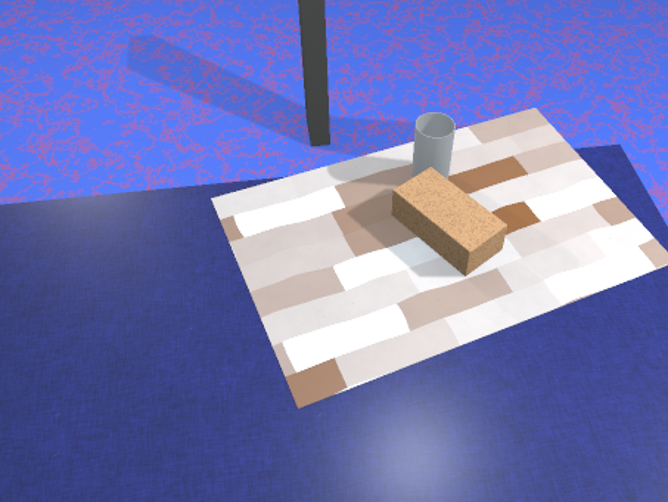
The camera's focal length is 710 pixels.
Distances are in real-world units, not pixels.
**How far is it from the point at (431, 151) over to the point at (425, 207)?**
11 centimetres

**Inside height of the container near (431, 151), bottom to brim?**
11 centimetres

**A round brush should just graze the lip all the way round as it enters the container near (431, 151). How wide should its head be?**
6 centimetres

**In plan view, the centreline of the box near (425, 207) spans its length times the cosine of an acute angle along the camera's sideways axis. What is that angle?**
51 degrees

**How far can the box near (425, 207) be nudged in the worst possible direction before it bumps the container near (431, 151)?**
1 centimetre

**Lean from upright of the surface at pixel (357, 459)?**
90 degrees

